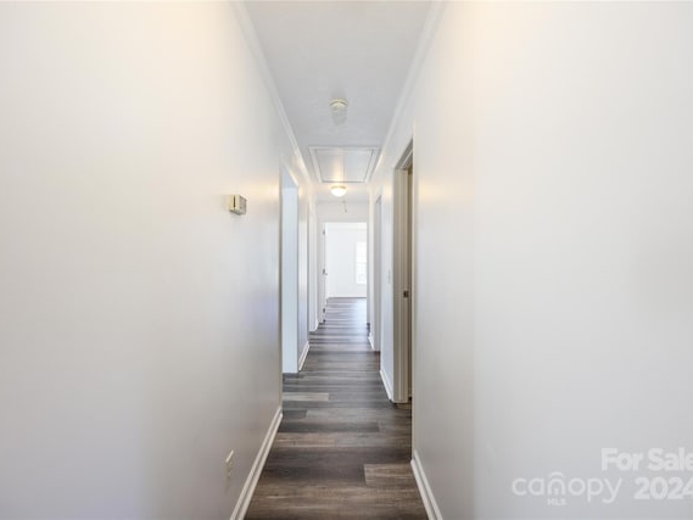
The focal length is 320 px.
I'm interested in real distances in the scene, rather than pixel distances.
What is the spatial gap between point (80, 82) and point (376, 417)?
2.66 m

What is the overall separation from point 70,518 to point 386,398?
2586 millimetres

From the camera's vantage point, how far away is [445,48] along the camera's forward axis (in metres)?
1.40

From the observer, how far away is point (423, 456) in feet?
5.92

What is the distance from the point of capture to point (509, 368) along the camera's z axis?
0.89 meters

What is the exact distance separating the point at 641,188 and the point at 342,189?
431 centimetres

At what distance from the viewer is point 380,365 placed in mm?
3699

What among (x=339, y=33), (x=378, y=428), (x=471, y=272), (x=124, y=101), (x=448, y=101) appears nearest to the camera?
(x=124, y=101)

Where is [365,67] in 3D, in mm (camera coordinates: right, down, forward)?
(113, -1146, 1917)

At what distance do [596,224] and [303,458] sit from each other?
2.08 meters

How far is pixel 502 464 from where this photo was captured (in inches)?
36.4

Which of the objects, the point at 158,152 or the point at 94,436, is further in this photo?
the point at 158,152

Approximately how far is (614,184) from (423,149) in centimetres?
131

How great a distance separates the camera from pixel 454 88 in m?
1.28

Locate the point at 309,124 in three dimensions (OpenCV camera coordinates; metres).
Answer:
(-0.32, -1.17, 2.77)

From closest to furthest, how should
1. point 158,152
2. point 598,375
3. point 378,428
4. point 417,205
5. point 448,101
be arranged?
point 598,375 → point 158,152 → point 448,101 → point 417,205 → point 378,428

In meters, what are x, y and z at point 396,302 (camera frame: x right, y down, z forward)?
(0.45, 0.38, 2.91)

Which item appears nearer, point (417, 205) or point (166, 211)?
point (166, 211)

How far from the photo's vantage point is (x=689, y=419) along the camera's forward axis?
486 mm

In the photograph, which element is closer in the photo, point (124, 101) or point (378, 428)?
point (124, 101)

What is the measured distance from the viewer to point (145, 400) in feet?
2.72

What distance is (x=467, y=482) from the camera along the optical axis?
116cm

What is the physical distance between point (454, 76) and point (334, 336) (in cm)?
441
